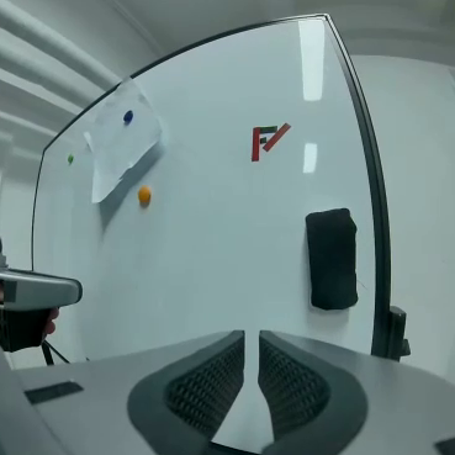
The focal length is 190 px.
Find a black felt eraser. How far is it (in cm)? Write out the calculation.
Position in the image: (331, 231)
Edge pixels: (309, 261), (355, 258)
Apparent span = √((355 - 309)² + (261 - 258)²) = 46 px
True span ≈ 5.6 cm
Distance = focal length × true span / apparent span = 190 × 5.6 / 46 = 23.1 cm
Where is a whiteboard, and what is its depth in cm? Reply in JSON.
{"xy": [213, 257], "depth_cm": 27.0}
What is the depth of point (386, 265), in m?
0.20
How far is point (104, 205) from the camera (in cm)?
35.7
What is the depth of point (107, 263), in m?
0.34
